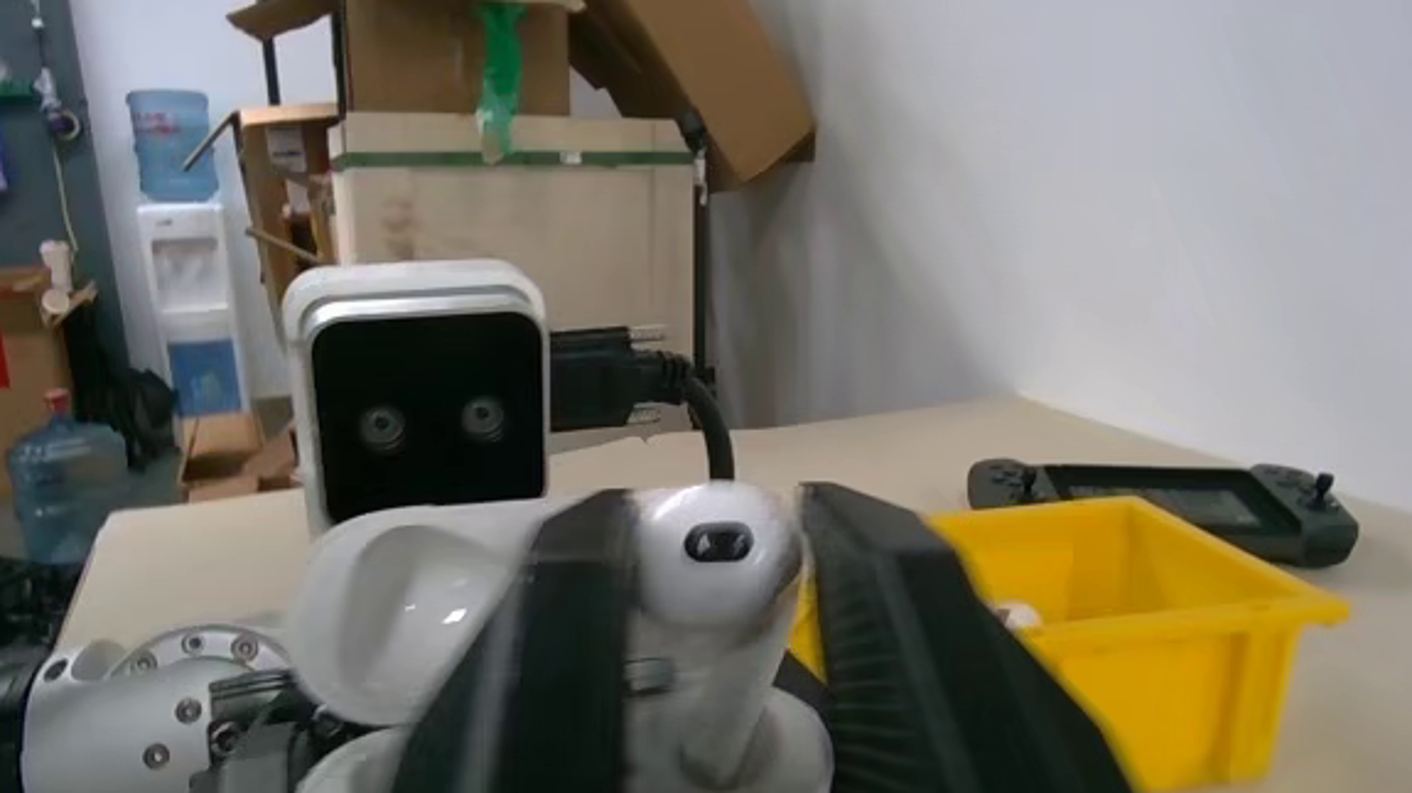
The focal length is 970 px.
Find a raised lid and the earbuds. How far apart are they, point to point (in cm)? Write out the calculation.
Raised lid: at (401, 580), depth ≈ 10.5 cm
Earbuds: at (710, 558), depth ≈ 8.8 cm
Difference across the image ≈ 3.3 cm
Depth difference = 10.5 − 8.8 = 1.7 cm
Straight-line distance = √(difference across the image² + depth difference²) = √(3.3² + 1.7²) = 3.7 cm
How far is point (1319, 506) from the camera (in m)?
0.59
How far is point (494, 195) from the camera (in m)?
1.03
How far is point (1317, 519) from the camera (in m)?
0.58
